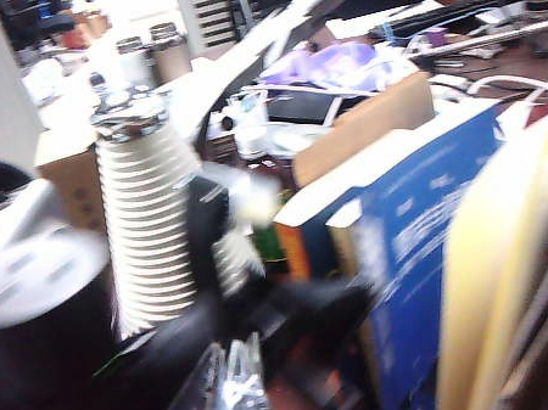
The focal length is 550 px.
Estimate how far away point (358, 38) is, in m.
1.159
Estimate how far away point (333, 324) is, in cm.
32.3
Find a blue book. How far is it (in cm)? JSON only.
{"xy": [408, 205], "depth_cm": 34.9}
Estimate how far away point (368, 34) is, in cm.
115.9
